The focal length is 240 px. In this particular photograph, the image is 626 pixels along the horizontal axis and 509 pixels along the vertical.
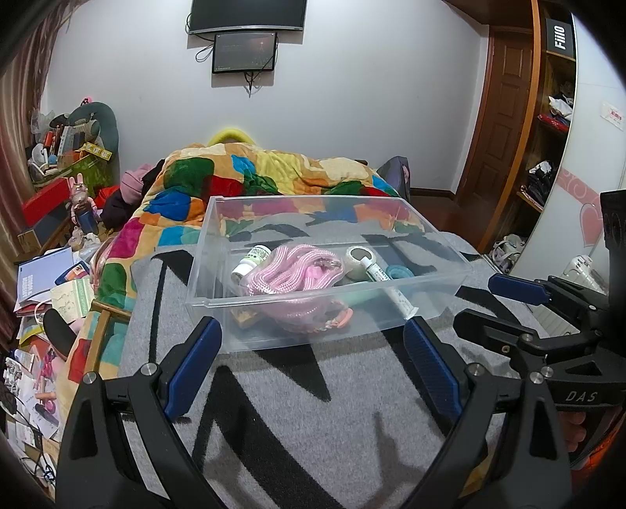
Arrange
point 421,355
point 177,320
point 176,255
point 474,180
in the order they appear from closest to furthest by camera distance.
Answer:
1. point 421,355
2. point 177,320
3. point 176,255
4. point 474,180

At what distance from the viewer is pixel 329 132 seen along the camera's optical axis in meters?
1.625

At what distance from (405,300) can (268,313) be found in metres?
0.117

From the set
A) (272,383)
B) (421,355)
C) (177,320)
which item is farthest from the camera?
(177,320)

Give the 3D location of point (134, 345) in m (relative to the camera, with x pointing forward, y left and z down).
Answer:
(0.170, 0.170, 0.088)

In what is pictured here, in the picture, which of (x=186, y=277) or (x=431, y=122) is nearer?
(x=186, y=277)

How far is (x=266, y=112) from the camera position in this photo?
1.420 metres

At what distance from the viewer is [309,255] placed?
0.259 metres

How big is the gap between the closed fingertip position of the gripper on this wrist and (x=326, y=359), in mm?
89

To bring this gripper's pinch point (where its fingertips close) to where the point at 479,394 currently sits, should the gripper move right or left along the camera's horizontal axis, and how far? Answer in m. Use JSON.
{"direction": "right", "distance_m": 0.052}

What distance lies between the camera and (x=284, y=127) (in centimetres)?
152.3

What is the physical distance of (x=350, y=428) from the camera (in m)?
0.147

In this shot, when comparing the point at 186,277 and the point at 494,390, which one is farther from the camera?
the point at 186,277

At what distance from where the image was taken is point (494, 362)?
189 millimetres

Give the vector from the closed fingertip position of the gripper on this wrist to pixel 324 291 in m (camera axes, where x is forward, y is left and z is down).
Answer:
(0.032, -0.008, -0.009)

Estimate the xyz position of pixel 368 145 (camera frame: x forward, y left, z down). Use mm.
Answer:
(1755, -445, -869)

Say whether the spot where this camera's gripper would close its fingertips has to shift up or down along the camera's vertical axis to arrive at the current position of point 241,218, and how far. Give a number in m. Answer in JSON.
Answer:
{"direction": "up", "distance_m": 0.077}

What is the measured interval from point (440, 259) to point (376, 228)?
0.112 meters

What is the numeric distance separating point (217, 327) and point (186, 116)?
1.704 meters

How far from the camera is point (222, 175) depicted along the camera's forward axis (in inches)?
26.35

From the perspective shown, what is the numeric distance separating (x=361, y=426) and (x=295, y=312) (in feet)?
0.345

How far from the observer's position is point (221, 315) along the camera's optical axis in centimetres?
15.0

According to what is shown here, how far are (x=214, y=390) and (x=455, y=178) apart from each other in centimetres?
271.6

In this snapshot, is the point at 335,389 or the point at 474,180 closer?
the point at 335,389

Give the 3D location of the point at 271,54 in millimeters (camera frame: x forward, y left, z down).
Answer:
(1095, 259, -1231)

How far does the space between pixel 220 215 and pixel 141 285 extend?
0.437ft

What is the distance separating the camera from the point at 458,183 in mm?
2147
